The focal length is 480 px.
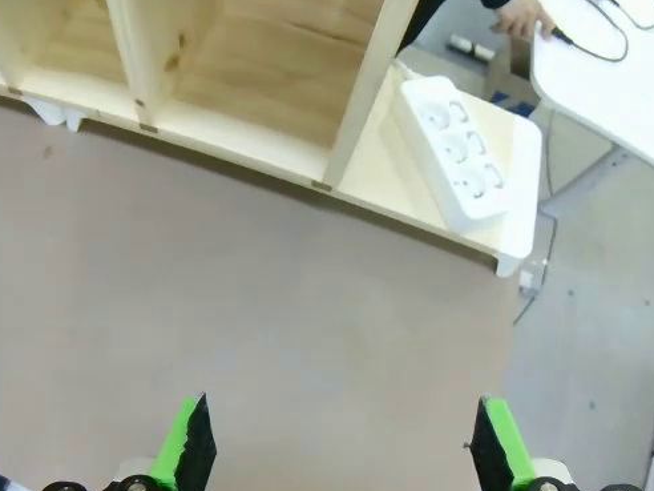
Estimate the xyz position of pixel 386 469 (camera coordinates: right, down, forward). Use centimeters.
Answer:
(6.1, 22.7, 45.4)

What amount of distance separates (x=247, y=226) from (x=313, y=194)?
83 millimetres

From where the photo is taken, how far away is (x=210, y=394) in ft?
1.48

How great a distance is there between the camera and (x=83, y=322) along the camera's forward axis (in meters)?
0.45

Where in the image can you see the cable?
[617,60]

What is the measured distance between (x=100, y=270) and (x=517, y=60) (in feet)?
5.70

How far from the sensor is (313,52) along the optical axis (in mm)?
525

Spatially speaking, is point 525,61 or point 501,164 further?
point 525,61

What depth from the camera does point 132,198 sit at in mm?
507

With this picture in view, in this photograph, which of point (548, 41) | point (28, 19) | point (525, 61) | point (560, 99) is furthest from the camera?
point (525, 61)

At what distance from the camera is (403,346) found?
50.2 cm

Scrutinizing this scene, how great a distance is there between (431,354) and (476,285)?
0.331ft

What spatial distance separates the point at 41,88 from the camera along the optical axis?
0.46 metres

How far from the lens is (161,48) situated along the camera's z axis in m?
0.41

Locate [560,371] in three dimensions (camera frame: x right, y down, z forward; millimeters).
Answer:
(812, 428, 1502)

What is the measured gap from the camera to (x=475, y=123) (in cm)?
50.8

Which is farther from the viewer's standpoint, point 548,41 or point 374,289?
point 548,41

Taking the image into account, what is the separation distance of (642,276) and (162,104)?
6.454 feet
